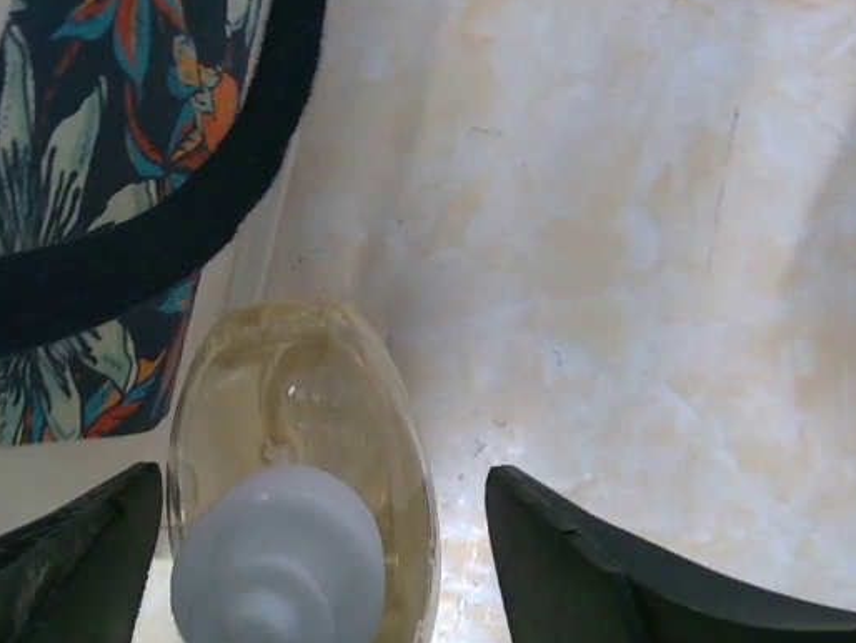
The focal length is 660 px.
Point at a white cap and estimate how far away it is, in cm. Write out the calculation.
Pixel: (280, 567)
Endpoints: (172, 583), (383, 583)
Apparent size = 383 − 172 = 211 px
True size ≈ 2.9 cm
Distance = focal length × true size ÷ apparent size = 660 × 2.9 ÷ 211 = 9.1 cm
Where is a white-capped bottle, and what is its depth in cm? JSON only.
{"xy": [302, 517], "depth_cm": 8.8}
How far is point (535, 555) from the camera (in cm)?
11.5
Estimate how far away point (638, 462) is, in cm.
26.3
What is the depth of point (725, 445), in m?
0.26
